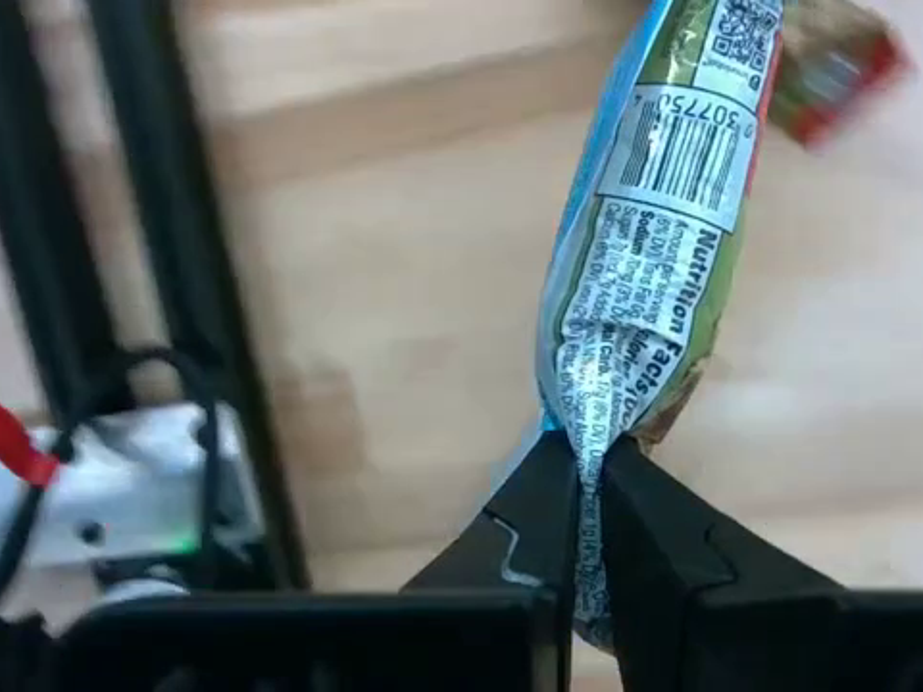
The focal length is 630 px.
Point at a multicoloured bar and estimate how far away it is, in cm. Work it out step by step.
Pixel: (660, 229)
Opposite edges: (545, 288), (715, 331)
Size in pixels = √((715 - 545)² + (331 - 288)²) = 175 px
Physical size ≈ 3.0 cm
Distance from the camera = focal length × physical size / size in pixels = 630 × 3.0 / 175 = 10.8 cm
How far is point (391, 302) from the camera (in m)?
0.220
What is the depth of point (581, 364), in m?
0.100
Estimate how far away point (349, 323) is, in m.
0.223
